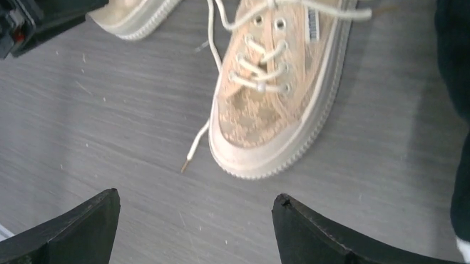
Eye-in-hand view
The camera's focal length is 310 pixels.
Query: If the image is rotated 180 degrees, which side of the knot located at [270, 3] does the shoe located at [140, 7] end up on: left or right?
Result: right
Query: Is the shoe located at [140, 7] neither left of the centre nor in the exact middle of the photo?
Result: no
